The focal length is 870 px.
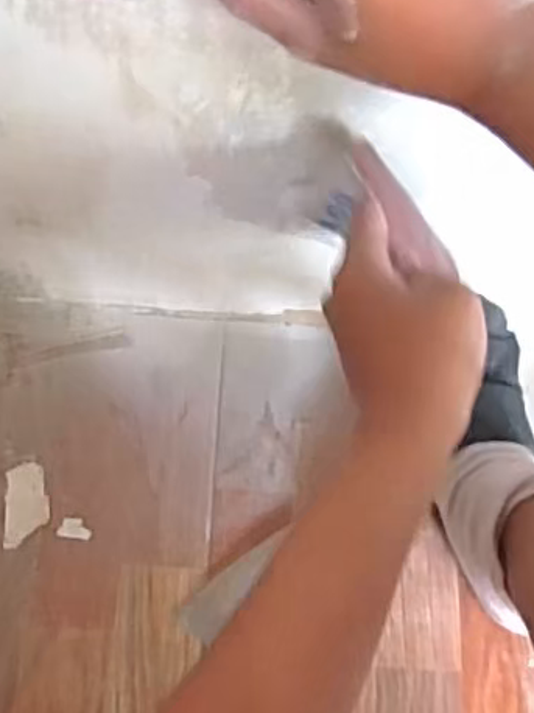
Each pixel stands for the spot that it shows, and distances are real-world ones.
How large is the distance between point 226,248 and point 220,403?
130mm

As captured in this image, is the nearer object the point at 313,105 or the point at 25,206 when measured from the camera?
the point at 313,105

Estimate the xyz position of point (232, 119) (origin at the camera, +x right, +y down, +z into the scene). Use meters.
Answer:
(-0.018, -0.123, 0.452)

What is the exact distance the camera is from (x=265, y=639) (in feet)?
1.018

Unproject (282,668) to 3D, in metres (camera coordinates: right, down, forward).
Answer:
(0.005, 0.111, 0.306)

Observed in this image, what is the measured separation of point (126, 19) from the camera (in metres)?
0.395

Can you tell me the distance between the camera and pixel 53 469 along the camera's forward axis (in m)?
0.604

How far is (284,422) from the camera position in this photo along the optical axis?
635 millimetres

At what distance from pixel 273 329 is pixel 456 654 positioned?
26.4cm

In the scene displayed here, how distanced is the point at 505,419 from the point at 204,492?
217mm

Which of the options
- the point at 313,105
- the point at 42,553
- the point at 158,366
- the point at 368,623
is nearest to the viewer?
the point at 368,623

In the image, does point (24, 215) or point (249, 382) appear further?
point (249, 382)

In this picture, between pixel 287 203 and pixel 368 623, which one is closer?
pixel 368 623

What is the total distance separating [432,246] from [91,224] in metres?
0.217

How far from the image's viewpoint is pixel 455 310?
0.393 m

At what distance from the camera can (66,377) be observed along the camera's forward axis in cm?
63.4

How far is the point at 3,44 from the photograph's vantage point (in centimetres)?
41.2

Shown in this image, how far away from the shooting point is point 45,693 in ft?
1.807

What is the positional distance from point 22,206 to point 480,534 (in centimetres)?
34.4

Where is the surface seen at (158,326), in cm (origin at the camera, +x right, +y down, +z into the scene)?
(-8.2, -2.3, 65.4)

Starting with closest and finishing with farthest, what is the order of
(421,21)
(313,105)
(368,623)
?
(421,21) < (368,623) < (313,105)

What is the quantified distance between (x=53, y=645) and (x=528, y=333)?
1.368 feet

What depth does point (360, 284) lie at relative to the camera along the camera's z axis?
0.406 meters
